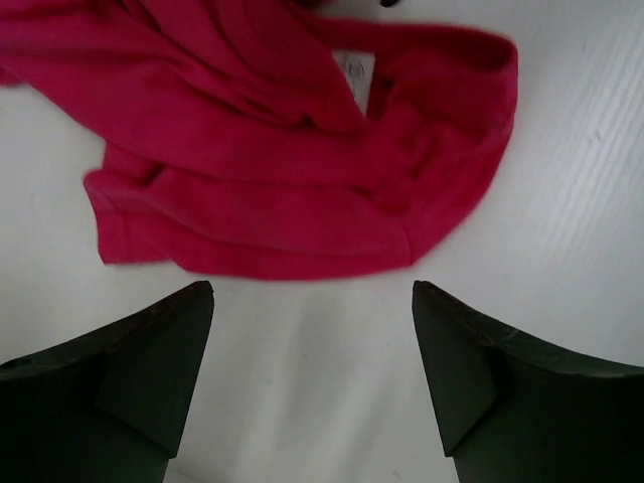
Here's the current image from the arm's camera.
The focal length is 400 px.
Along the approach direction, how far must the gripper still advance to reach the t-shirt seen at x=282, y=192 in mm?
80
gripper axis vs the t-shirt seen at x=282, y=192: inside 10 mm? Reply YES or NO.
NO
